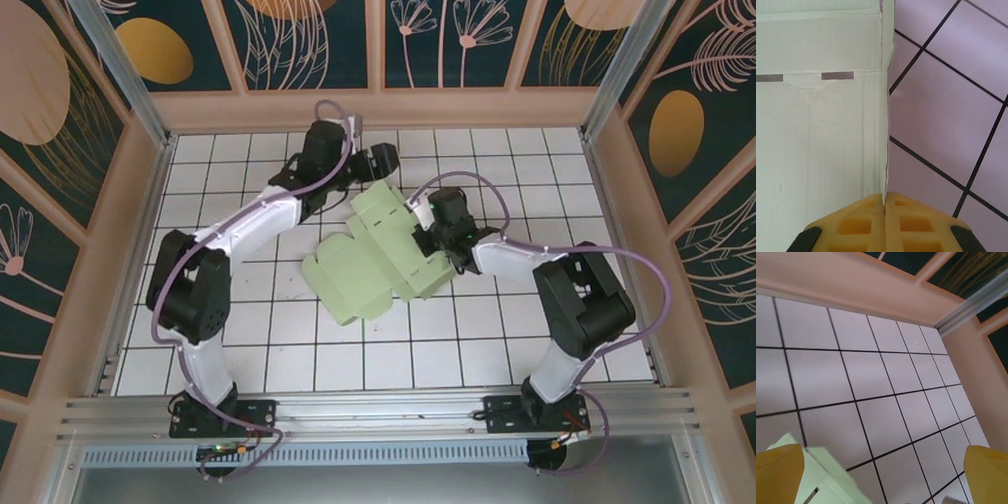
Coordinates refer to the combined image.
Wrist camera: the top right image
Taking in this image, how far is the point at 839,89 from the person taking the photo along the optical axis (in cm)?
12.8

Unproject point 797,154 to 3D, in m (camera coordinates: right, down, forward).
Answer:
(-0.049, 0.017, 0.121)

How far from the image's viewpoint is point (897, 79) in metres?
0.19

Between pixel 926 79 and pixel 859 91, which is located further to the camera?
pixel 926 79

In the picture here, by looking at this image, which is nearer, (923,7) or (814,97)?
(814,97)

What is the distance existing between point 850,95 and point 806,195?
6.3cm

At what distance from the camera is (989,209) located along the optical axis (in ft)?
0.56

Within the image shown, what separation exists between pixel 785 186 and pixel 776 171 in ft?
0.03

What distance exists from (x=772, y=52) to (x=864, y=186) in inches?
4.13

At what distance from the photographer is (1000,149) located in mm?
190

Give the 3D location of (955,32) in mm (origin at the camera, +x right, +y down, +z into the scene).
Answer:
(80, -103, 228)

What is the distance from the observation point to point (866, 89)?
0.13 meters

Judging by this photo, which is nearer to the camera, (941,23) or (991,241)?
(991,241)

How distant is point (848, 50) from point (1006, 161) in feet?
0.54

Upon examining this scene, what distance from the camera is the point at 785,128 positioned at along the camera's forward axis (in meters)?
0.12

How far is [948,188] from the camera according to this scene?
16.9 centimetres

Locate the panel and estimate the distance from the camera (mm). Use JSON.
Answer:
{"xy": [801, 136], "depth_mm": 123}

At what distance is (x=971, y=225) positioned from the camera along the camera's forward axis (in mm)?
162
